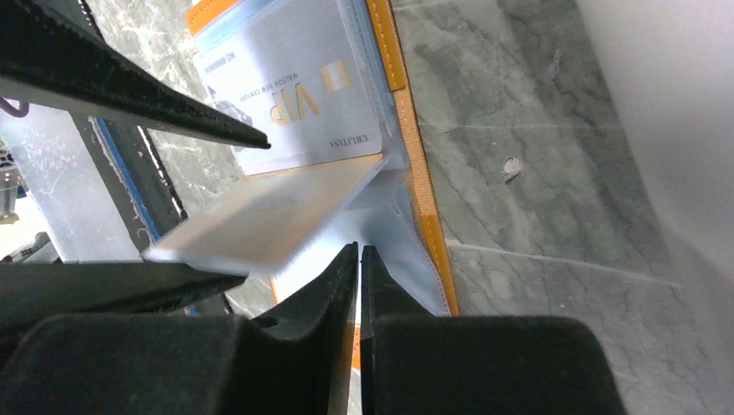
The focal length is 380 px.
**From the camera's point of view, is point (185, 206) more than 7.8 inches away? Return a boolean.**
True

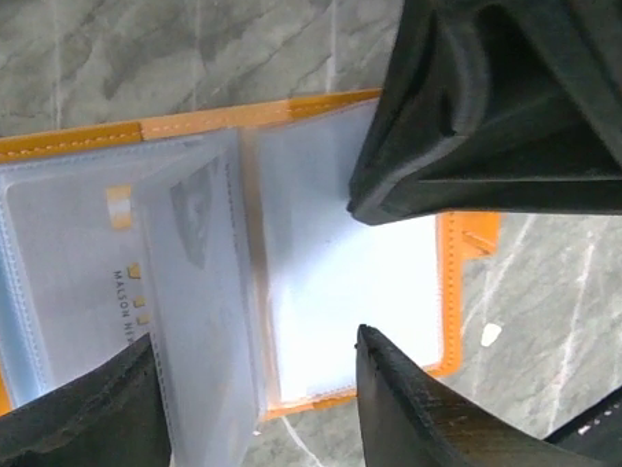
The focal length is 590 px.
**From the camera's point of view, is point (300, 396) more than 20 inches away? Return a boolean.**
False

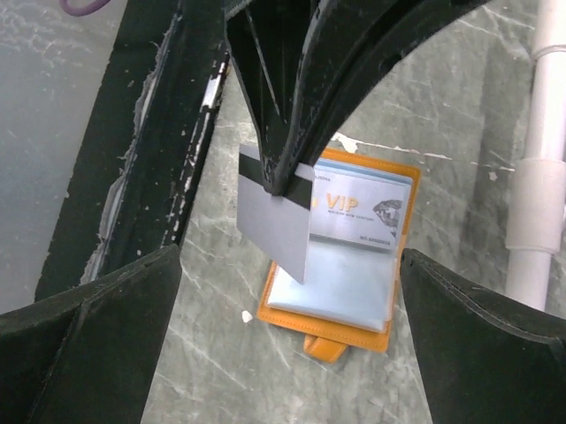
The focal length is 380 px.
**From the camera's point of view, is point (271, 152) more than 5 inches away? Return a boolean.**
True

